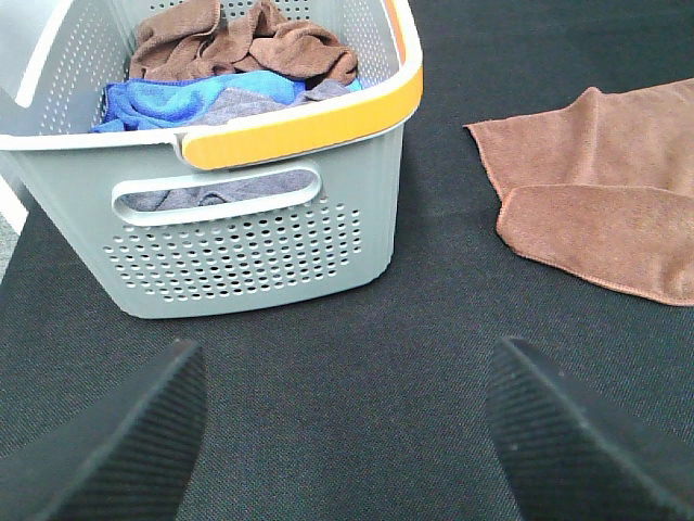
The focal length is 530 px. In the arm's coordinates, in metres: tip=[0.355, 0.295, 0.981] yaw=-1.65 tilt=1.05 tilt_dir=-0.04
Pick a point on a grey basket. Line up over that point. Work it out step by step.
Grey basket: pixel (249, 245)
Spot straight below the gripper: below the image
Error right in the image: about -0.072 m
Error up in the image: about 0.171 m
Image right, in the arm's axes = (cos(yaw), sin(yaw)) = (cos(-1.65), sin(-1.65)) = (-0.079, -0.997)
Image up, in the arm's axes = (-sin(yaw), cos(yaw)) = (0.997, -0.079)
Move = error right * image right + error up * image up = -0.072 * (-0.079, -0.997) + 0.171 * (0.997, -0.079) = (0.176, 0.058) m
Goal = tip + move = (0.355, 0.295) + (0.176, 0.058) = (0.531, 0.353) m
Length of the move = sqrt(0.176^2 + 0.058^2) = 0.185 m
Lined up before the move (within 0.02 m)? 0.185 >= 0.02, so no
